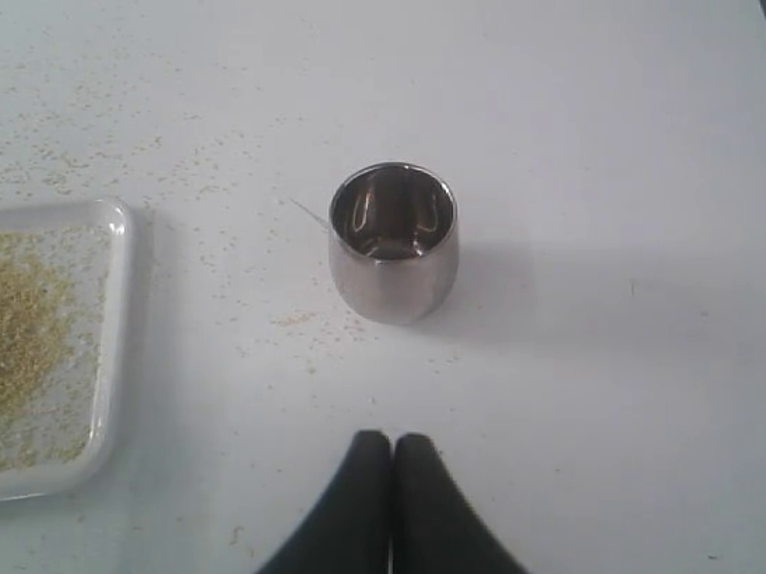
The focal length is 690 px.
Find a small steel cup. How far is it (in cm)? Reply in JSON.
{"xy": [392, 212], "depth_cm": 40.5}
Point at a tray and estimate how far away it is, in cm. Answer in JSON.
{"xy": [53, 446], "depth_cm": 38.3}
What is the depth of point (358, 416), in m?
0.387
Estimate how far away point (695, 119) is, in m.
0.494
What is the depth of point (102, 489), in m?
0.371
